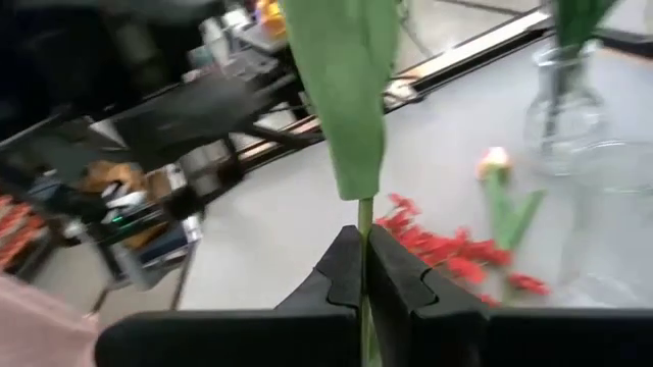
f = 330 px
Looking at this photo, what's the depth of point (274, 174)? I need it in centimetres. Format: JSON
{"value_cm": 61.5}
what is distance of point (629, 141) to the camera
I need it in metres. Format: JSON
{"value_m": 0.364}
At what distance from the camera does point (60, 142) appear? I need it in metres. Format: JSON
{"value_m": 1.247}
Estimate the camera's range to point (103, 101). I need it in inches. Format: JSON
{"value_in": 6.0}
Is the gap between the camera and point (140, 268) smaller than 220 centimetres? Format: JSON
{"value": true}
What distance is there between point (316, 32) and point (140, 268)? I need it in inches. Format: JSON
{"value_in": 52.8}
